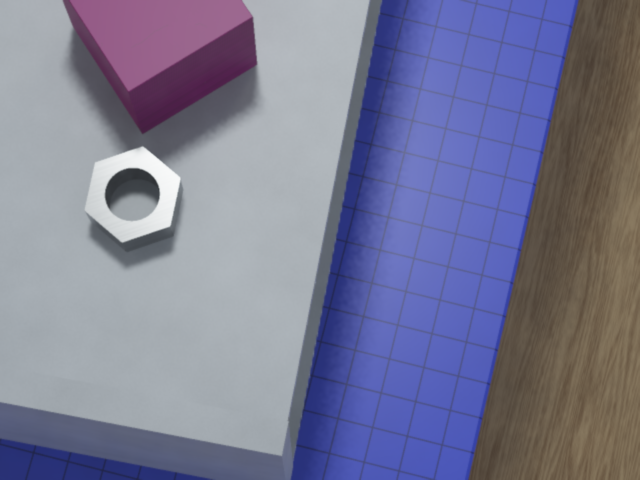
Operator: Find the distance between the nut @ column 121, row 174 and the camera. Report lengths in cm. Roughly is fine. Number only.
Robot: 75
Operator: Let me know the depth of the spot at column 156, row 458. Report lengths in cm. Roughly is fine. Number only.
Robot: 88
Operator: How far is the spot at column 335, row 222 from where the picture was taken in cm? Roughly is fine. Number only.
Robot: 96
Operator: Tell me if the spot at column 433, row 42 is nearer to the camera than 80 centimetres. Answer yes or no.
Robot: No
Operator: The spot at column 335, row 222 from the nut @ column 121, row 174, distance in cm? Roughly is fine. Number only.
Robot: 23
